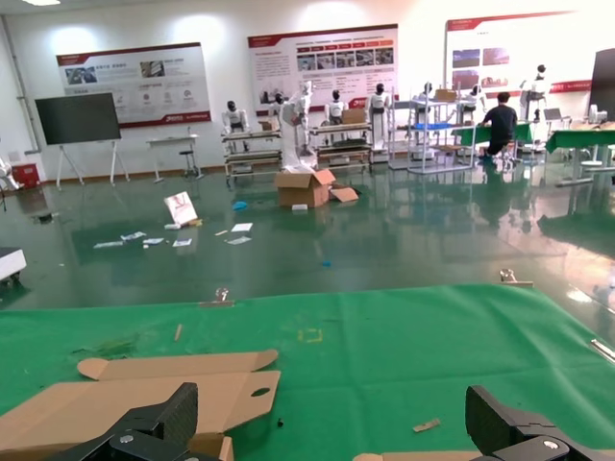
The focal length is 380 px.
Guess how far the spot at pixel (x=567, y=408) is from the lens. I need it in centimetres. Close to 43.7 cm.
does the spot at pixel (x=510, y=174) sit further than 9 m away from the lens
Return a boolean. false
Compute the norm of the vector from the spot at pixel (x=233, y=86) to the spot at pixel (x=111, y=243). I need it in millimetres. That's roughly 4084 mm.
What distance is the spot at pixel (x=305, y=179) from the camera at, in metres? The depth is 4.099 m.
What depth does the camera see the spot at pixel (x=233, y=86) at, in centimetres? Depth: 662.7 cm.
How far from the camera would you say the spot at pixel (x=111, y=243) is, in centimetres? Roughly 359.9 cm.
